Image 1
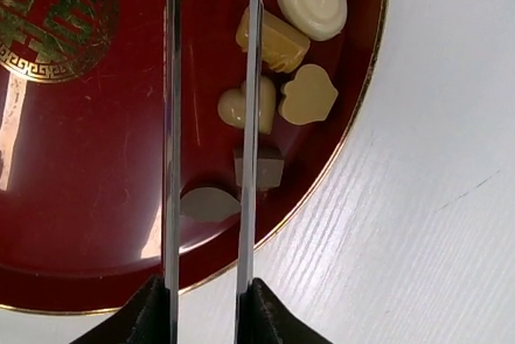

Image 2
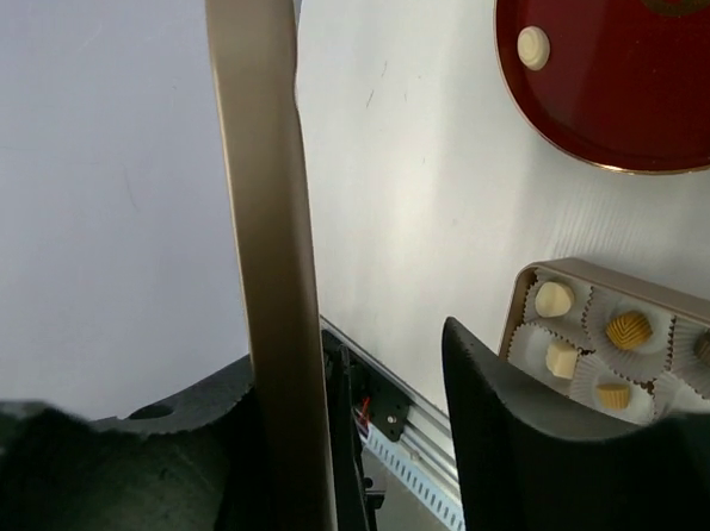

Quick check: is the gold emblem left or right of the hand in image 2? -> right
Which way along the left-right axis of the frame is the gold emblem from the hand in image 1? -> left
